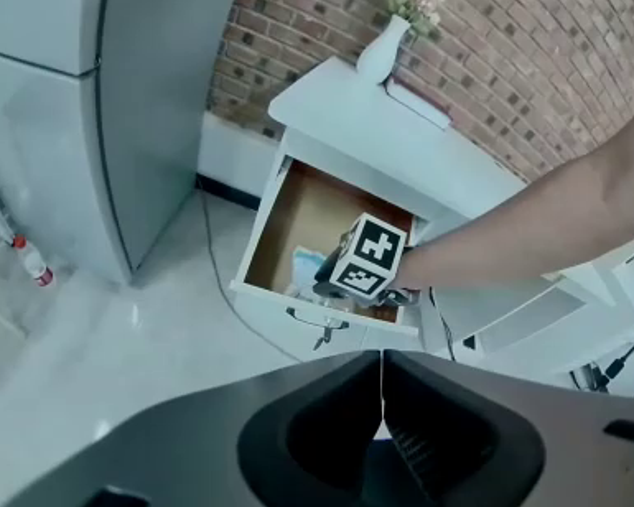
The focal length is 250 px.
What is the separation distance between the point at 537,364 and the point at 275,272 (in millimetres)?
1978

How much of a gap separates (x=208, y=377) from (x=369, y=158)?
870 mm

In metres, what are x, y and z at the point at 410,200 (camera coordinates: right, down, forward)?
(0.176, -0.102, 0.441)

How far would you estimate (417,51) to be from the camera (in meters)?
0.683

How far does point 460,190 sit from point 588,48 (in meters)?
1.043

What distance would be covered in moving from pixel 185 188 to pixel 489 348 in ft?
5.884

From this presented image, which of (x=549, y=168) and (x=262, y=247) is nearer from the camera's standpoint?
(x=262, y=247)

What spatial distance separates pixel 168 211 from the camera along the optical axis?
1060 mm

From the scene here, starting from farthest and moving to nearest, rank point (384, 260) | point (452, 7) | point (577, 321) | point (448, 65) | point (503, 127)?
point (577, 321)
point (503, 127)
point (448, 65)
point (452, 7)
point (384, 260)

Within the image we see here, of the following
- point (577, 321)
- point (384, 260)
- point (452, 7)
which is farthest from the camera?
point (577, 321)

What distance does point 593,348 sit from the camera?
0.927 meters

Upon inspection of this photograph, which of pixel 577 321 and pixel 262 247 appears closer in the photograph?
pixel 262 247

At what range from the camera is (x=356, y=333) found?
1118mm

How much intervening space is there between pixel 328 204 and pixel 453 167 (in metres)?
0.323

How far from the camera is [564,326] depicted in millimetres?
1172

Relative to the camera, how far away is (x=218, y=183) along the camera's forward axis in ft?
4.202

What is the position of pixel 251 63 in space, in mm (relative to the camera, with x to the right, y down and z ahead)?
(-295, -722, 834)

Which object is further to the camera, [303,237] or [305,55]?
[305,55]

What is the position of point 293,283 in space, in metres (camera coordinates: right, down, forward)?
(-0.049, 0.064, 0.535)

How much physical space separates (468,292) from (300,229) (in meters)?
0.889

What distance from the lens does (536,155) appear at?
2.788 ft

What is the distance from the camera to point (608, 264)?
0.934m

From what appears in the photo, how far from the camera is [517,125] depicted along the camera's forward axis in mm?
778
